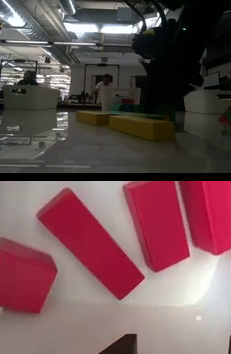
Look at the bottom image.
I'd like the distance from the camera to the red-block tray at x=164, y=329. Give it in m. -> 0.206 m, roughly.
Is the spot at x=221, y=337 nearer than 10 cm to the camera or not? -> no
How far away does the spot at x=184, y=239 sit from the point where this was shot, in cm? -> Maybe 19.7 cm.
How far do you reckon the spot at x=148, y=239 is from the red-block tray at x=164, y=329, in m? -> Around 0.067 m, point to point.
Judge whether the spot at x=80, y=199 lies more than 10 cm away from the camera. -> yes
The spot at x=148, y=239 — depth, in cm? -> About 18.9 cm.
